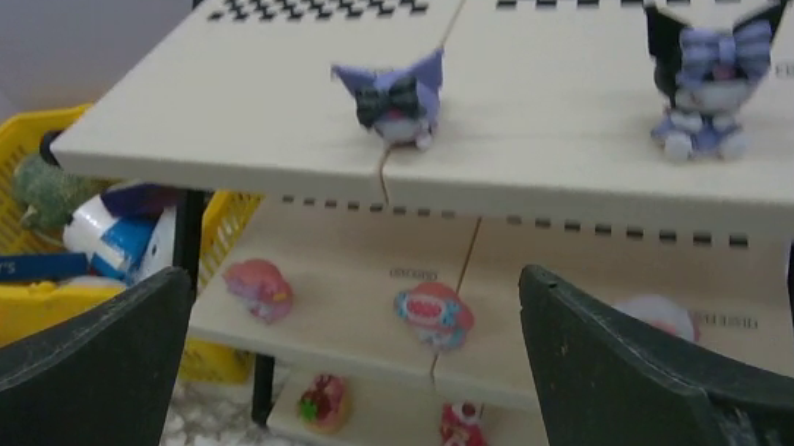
Left or right: where is the lilac-and-dark figurine at [708, 69] relative to the jaws? Right
How far is it, along the gripper's heading, from the fingertips to the lilac-and-dark figurine at [708, 69]? 3.4 inches
